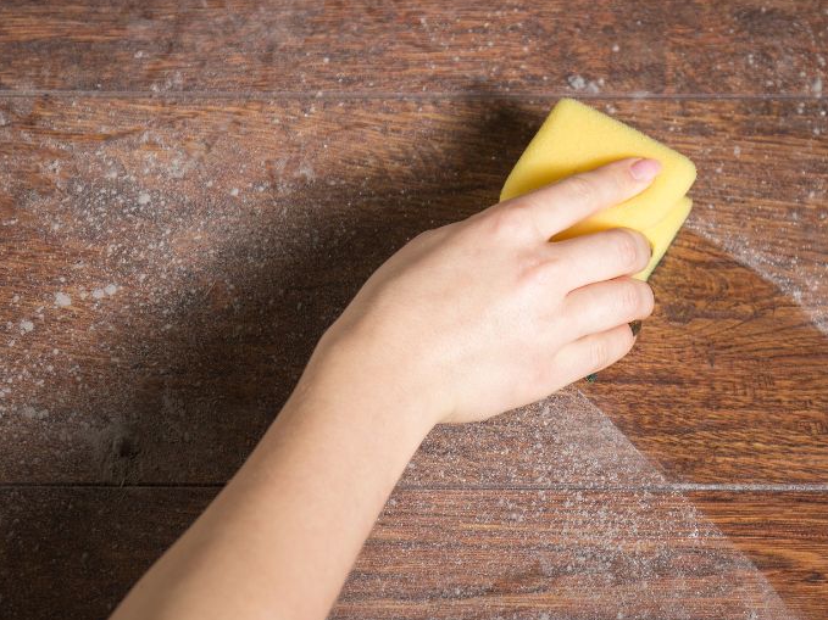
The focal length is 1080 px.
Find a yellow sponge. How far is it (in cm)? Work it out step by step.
Pixel: (596, 149)
Edge pixels: (532, 137), (687, 216)
Apparent span = sqrt((687 - 532)**2 + (216 - 137)**2) = 174 px
Physical span ~ 7.0 cm
Distance = focal length * physical span / apparent span = 1080 * 7.0 / 174 = 43.4 cm
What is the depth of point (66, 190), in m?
0.476
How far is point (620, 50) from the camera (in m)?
0.485
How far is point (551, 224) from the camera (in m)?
0.411
